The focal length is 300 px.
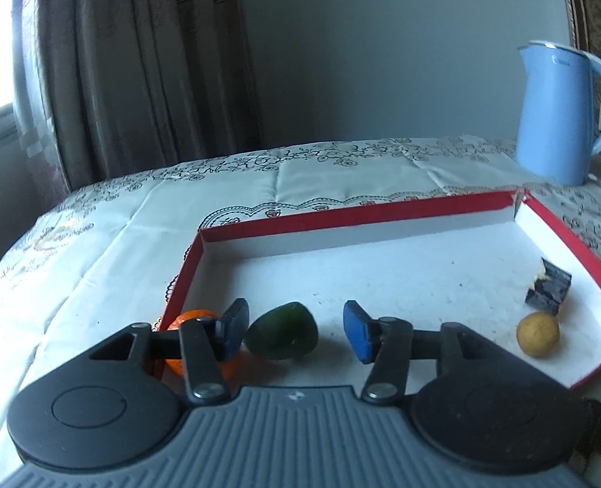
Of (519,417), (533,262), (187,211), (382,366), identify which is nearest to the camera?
(519,417)

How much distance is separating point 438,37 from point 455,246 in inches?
39.01

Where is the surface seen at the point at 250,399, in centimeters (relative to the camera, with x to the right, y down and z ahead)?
(-1.1, 3.5, 5.9)

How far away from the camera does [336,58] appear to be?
94.5cm

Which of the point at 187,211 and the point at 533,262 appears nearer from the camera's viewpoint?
the point at 533,262

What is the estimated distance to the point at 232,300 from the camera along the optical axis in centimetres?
21.2

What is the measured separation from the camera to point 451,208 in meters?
0.24

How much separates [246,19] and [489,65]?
37.92 inches

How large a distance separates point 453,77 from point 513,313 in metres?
1.02

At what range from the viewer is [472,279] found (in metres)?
0.20

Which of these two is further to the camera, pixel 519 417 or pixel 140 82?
pixel 140 82

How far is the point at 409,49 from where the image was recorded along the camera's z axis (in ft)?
2.78

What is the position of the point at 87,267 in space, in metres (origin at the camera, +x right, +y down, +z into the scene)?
(-0.236, 0.029, 0.266)

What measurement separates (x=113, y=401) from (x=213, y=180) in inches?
15.80

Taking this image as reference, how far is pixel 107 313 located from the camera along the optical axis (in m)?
0.21

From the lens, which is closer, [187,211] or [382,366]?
[382,366]

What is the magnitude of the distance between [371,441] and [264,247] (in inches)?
8.23

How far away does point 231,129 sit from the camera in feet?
3.57

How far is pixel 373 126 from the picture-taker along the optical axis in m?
1.06

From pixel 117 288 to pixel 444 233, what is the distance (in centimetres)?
30.6

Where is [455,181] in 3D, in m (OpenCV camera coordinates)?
(0.206, -0.082, 0.350)

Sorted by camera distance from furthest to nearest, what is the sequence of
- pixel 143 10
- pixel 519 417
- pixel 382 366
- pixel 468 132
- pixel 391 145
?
pixel 468 132
pixel 143 10
pixel 391 145
pixel 382 366
pixel 519 417

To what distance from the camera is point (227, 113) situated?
3.413 ft
